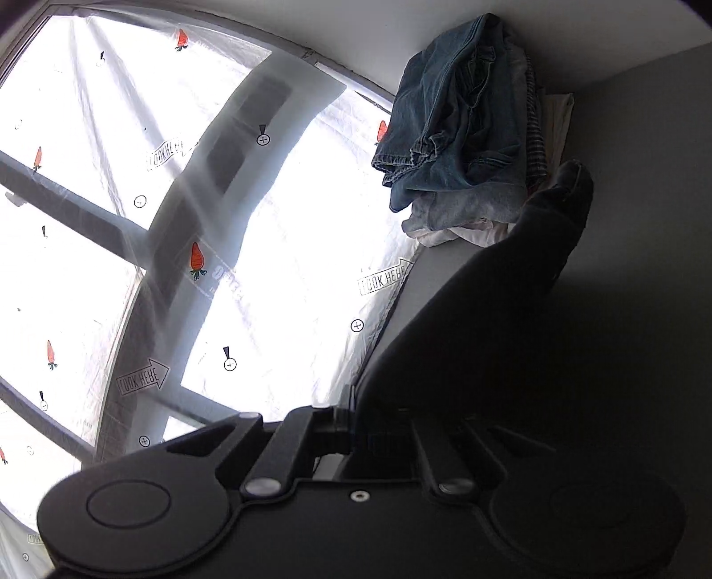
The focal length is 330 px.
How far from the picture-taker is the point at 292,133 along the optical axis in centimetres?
63.5

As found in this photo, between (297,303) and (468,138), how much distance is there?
47.2cm

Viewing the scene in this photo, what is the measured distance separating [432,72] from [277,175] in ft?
1.250

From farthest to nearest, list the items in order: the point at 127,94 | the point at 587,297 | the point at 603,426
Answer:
1. the point at 127,94
2. the point at 587,297
3. the point at 603,426

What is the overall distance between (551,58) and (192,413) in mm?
978

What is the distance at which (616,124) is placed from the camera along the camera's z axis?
0.302m

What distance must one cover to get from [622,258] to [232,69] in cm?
81.4

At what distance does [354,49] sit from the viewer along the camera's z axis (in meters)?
0.569

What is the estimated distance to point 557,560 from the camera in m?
0.032

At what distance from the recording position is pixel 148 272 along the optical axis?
57.7 cm

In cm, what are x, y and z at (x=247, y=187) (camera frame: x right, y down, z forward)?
(-23.8, -25.1, 62.2)

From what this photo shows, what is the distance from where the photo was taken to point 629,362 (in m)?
0.214

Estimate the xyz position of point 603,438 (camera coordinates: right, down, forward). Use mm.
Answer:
(196, 105, 204)

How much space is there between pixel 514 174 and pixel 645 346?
0.255 metres

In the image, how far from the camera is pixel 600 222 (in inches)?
11.85

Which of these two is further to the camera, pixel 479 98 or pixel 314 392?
pixel 314 392

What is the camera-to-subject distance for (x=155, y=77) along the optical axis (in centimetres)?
51.7

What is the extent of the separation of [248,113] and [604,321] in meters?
0.732

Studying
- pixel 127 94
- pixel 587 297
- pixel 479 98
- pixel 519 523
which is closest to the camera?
pixel 519 523

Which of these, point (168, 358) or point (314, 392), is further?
point (314, 392)

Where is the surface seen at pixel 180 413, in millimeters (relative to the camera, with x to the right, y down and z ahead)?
(-400, 227, 621)

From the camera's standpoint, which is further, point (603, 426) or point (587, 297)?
point (587, 297)

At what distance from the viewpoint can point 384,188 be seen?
72.6 cm
